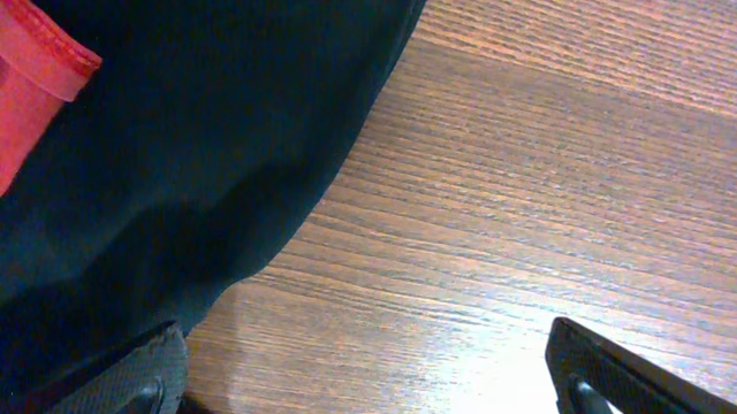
Prompt: Gripper-frame vertical error to the black soft cloth @ (174, 151)?
Response: Up: 3.4 centimeters

Prompt: how much left or right till im lined up with the black soft cloth @ (174, 151)
Response: Left: 6.5 centimeters

Prompt: Camera-to-black soft cloth @ (174, 151) range?
Response: 12.5 centimeters

